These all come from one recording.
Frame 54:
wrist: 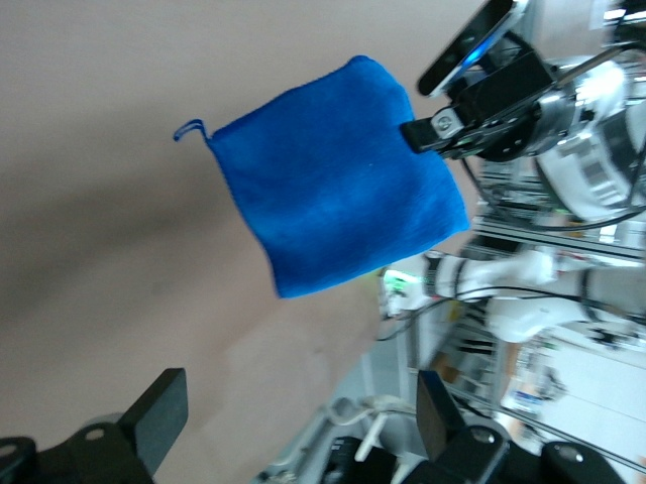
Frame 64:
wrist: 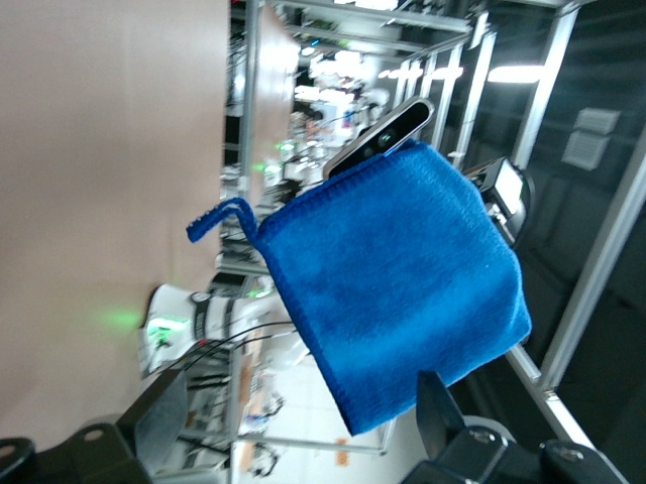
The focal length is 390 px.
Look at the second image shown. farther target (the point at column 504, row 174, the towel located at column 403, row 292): The point at column 504, row 174
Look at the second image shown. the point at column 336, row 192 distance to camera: 19.2 cm
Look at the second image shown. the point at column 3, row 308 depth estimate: 50.3 cm
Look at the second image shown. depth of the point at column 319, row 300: 18.4 cm
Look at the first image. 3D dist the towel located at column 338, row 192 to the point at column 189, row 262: 35.5 cm
